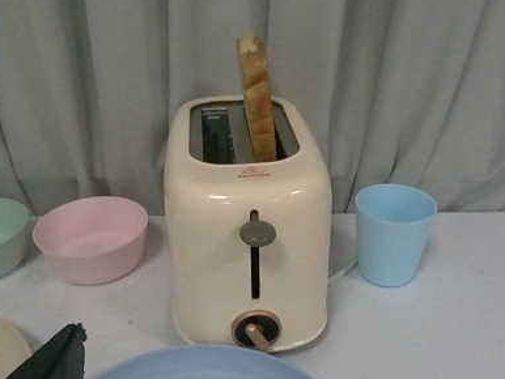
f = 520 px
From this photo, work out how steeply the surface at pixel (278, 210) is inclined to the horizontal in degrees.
67
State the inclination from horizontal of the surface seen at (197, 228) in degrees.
83
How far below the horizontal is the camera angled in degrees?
28
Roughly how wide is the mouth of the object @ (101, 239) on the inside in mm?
109
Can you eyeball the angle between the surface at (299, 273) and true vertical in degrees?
1
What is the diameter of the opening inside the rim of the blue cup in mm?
71
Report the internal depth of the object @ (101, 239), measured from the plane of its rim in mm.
39
